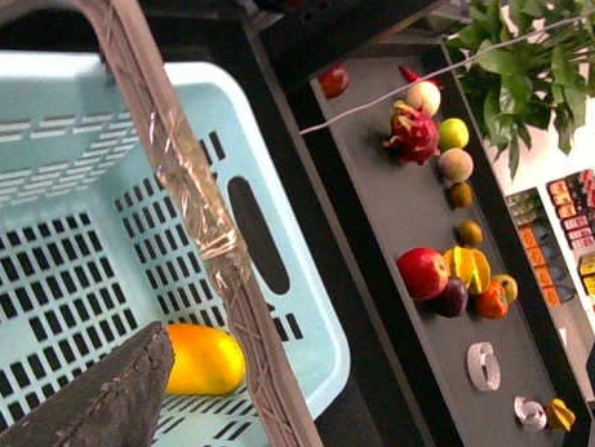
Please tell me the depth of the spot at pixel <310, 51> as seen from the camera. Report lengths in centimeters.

75.2 centimeters.

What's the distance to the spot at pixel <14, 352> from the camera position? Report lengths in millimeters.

438 millimeters.

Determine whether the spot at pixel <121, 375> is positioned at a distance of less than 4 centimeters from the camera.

No.

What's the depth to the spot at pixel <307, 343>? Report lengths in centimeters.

48.6 centimeters.

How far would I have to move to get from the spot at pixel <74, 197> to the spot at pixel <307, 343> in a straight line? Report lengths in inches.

10.5 inches.

